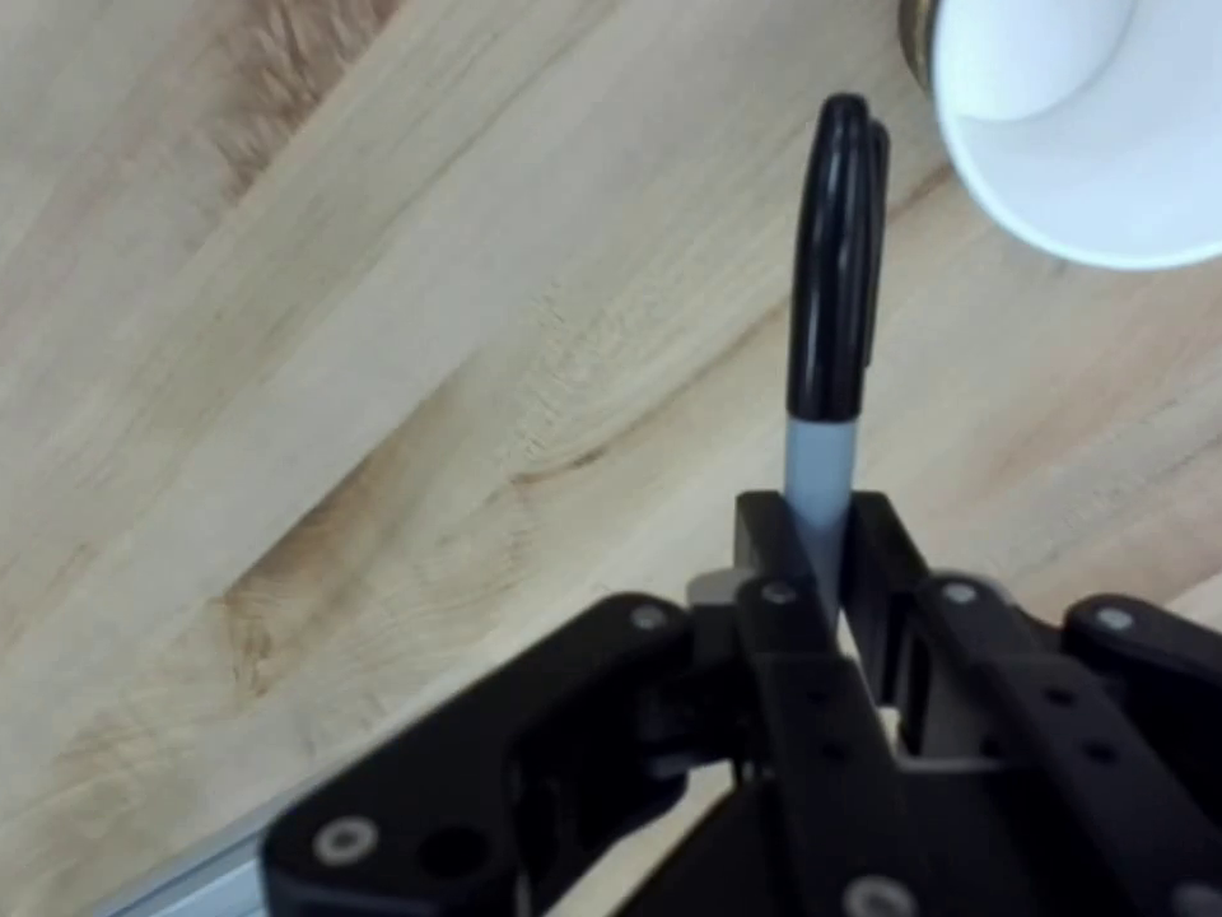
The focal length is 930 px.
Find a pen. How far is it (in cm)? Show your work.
Position in the image: (843, 195)
Endpoints: (789, 352), (869, 360)
Size in the image = √((869 - 789)² + (360 - 352)²) = 80 px
True size ≈ 1.3 cm
Depth = focal length · true size / size in the image = 930 · 1.3 / 80 = 15.1 cm
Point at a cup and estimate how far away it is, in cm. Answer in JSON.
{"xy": [1155, 122], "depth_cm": 22.9}
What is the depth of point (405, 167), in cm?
28.9
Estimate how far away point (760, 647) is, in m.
0.112
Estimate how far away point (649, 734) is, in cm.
12.0
